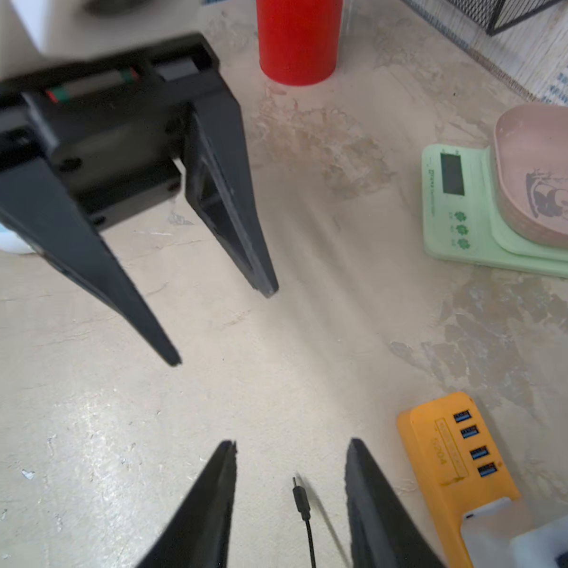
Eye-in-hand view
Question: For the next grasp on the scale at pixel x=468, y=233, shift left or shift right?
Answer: Right.

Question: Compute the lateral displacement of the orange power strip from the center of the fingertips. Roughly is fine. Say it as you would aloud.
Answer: One hundred ten millimetres to the right.

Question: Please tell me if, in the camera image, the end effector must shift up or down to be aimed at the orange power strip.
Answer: Down.

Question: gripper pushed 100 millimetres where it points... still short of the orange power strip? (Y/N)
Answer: N.

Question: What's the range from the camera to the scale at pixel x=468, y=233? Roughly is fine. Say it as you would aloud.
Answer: Three hundred millimetres.

